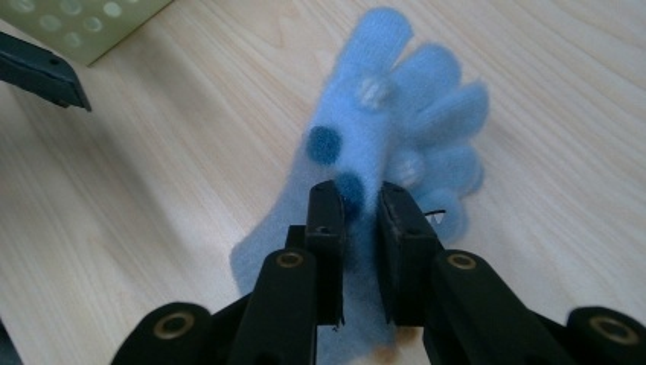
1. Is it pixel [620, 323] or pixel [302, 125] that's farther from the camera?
Pixel [302, 125].
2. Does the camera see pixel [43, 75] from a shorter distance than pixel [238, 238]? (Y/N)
Y.
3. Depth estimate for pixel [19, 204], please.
Approximately 21.4 centimeters.
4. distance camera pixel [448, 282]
Approximately 6.0 centimeters.
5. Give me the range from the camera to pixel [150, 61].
Approximately 22.2 centimeters.
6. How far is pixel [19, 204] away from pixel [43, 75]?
Approximately 13.1 centimeters.
